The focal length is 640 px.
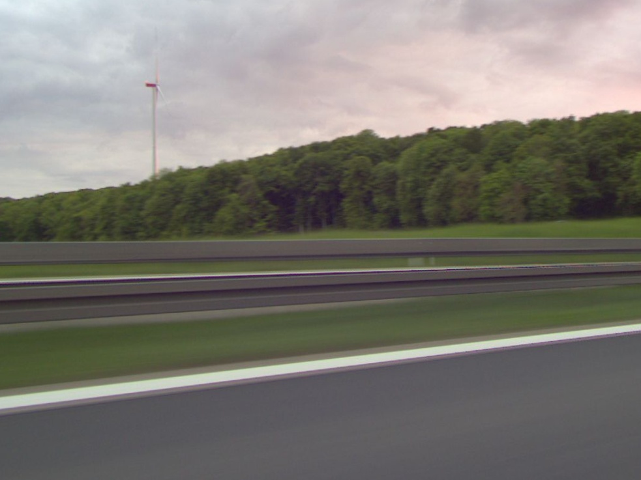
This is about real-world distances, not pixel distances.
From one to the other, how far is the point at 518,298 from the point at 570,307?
0.84 m

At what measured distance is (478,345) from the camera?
7.29 m

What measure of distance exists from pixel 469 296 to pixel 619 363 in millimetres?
2767

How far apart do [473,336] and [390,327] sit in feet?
3.32

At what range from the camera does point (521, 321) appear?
8.70m

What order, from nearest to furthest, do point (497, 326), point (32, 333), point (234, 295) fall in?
point (234, 295) → point (32, 333) → point (497, 326)

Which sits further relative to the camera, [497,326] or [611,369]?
[497,326]

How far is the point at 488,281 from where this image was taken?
349 inches

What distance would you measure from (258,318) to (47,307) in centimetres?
308

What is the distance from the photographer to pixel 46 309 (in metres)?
5.97

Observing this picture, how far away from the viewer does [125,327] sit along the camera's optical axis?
23.6 feet

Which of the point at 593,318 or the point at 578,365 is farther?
the point at 593,318

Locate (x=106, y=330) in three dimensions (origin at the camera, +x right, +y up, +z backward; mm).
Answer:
(-2492, -1010, -7542)

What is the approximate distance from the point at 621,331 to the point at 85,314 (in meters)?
6.63

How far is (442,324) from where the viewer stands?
8.19 m

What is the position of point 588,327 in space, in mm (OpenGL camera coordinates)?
(3539, -1109, -8494)

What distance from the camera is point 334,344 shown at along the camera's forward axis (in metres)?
7.10

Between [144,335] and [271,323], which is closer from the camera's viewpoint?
[144,335]

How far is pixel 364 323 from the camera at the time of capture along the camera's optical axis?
8.06 meters

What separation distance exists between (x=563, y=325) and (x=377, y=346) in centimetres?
314

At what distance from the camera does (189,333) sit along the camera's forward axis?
7.40 m

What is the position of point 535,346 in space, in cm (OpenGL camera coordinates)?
(245, -116, -735)

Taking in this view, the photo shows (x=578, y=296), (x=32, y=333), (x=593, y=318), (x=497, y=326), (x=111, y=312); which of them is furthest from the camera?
(x=578, y=296)
